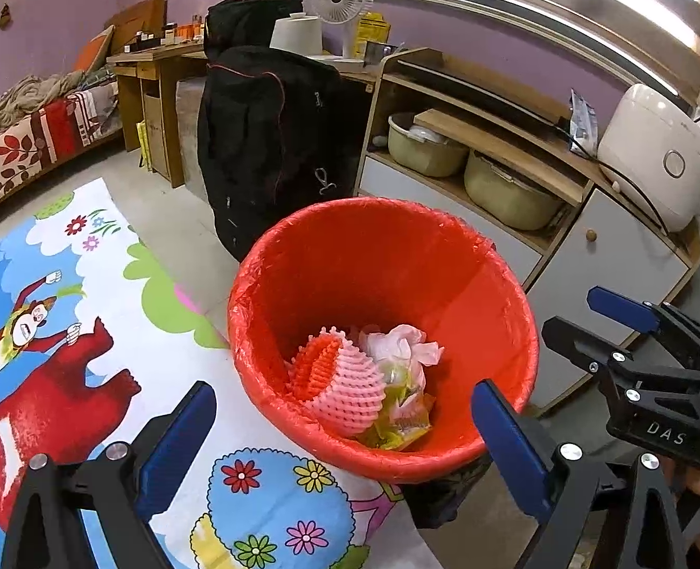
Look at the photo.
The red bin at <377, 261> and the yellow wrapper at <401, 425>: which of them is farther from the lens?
the red bin
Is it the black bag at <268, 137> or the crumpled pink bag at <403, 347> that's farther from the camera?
the black bag
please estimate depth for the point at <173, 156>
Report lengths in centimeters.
approximately 127.9cm
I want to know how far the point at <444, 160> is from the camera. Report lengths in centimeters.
approximately 65.2cm
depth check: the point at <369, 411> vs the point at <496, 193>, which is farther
the point at <496, 193>
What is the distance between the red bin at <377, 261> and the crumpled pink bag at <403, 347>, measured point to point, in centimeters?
approximately 10.4cm
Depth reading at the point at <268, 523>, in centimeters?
approximately 15.1cm
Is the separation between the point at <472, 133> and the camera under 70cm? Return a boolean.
true
